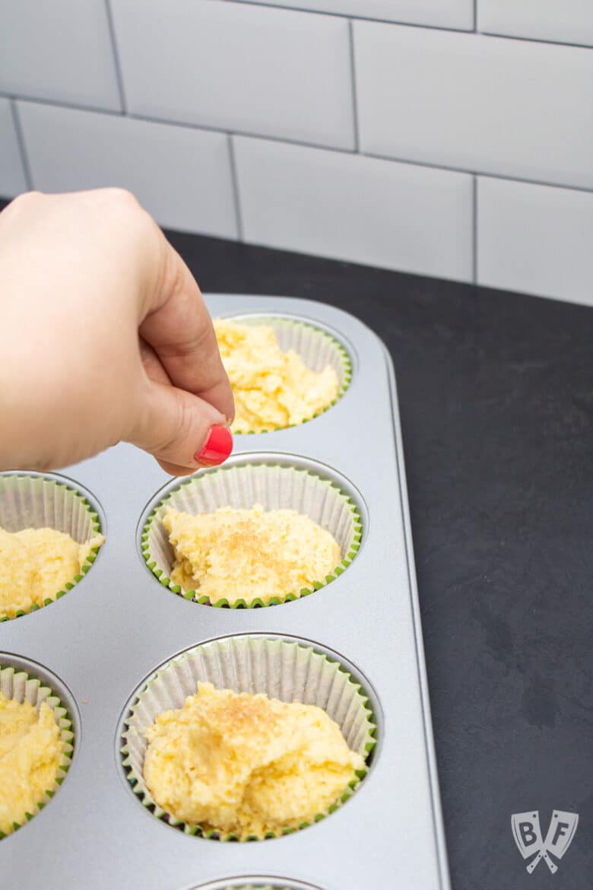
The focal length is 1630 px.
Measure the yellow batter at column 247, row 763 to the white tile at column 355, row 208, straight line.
About 335 millimeters.
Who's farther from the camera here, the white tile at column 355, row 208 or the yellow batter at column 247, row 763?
The white tile.
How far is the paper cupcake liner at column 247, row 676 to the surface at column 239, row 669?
About 4 millimeters.
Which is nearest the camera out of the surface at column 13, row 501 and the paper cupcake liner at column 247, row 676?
The paper cupcake liner at column 247, row 676.
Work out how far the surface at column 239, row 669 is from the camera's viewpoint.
About 519 millimeters.
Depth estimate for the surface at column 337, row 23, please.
About 685 millimeters.
